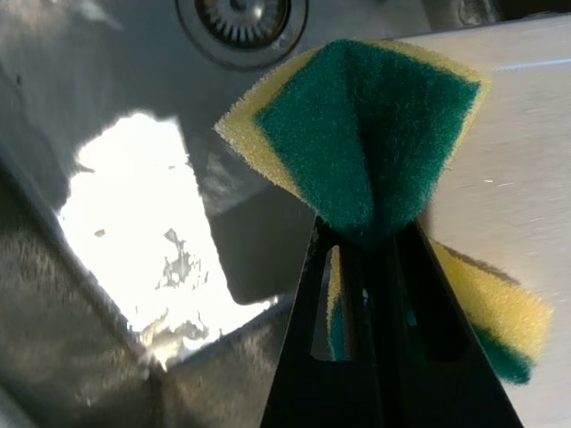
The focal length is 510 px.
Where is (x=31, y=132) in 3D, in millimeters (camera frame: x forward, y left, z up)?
(419, 202, 65)

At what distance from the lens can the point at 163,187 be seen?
452 mm

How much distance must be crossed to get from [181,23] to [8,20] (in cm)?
13.1

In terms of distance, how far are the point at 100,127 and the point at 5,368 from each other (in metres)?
0.230

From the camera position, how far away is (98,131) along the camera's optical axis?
0.434 meters

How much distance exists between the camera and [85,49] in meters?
0.425

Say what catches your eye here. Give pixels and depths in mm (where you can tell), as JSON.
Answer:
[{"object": "sponge", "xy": [365, 142]}, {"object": "drain", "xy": [241, 0], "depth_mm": 459}]

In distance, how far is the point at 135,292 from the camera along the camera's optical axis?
45.0cm

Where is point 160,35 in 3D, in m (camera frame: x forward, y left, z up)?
(0.442, 0.105, 0.152)

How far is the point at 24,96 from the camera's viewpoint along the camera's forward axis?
415mm

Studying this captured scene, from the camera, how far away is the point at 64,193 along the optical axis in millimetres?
430

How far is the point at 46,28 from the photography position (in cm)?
41.5

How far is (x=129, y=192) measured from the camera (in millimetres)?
445

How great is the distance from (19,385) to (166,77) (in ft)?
0.911

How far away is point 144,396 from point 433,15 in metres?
0.454
